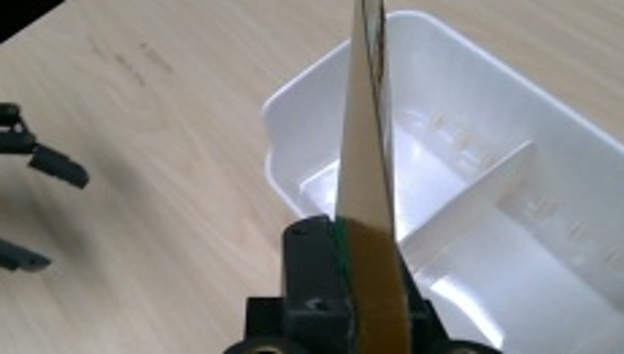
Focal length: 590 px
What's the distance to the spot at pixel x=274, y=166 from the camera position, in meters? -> 0.399 meters
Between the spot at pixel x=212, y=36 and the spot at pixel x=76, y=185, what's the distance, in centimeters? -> 20.2 centimeters
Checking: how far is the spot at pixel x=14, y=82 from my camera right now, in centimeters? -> 53.8 centimeters
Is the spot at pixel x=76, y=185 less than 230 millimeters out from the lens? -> nope
